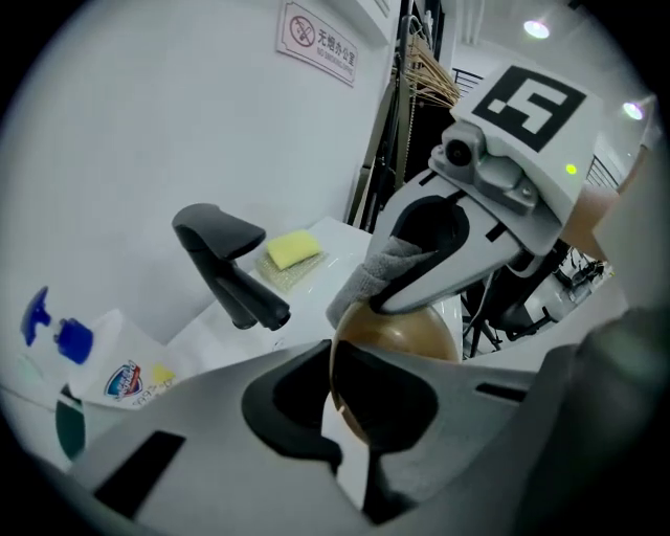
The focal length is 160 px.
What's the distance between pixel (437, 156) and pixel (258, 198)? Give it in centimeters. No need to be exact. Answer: 26 centimeters
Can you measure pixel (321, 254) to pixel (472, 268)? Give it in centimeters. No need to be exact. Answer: 28 centimeters
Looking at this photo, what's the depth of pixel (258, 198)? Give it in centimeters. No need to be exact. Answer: 25 centimeters
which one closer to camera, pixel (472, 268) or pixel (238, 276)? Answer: pixel (472, 268)
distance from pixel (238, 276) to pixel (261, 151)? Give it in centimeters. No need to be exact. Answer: 21 centimeters
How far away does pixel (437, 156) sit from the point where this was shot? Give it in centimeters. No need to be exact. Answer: 9 centimeters
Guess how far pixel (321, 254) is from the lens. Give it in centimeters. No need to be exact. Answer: 33 centimeters
